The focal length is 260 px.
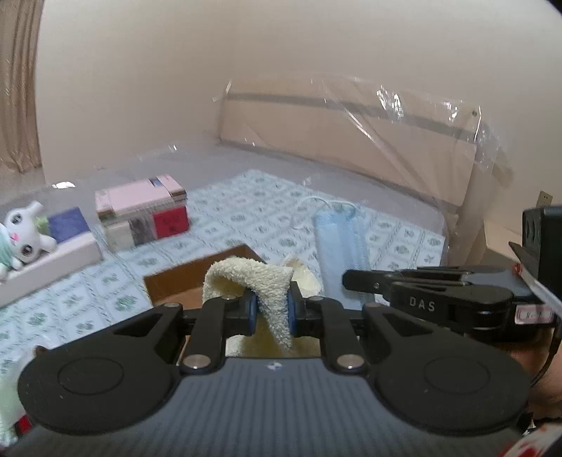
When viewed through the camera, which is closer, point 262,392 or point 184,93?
point 262,392

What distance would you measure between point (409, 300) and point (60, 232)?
71.2 cm

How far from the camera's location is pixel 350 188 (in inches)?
40.08

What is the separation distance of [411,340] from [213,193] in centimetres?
88.0

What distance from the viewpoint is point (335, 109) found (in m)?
1.202

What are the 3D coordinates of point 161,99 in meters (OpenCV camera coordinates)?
(-0.653, -0.712, 1.310)

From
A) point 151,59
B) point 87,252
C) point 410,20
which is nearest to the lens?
point 87,252

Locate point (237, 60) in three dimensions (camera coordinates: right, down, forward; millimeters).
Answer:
(-244, -1085, 1517)

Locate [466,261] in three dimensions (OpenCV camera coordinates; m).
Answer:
(0.911, 0.184, 0.997)

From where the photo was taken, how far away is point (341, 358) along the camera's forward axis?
60 millimetres

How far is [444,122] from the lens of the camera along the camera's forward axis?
35.26 inches

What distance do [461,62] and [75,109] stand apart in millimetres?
1813

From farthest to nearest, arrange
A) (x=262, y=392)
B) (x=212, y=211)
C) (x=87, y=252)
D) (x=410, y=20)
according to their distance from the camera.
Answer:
(x=410, y=20) → (x=212, y=211) → (x=87, y=252) → (x=262, y=392)

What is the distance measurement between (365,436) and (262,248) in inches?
22.99

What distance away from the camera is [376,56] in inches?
39.78

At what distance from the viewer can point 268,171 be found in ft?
3.757

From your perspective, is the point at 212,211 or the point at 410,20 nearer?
the point at 212,211

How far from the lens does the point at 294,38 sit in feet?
4.045

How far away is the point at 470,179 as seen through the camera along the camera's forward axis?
2.968 feet

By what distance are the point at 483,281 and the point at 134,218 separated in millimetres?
641

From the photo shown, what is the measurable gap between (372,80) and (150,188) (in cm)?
107.7

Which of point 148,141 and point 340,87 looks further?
point 148,141

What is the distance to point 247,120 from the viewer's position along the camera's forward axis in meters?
1.564
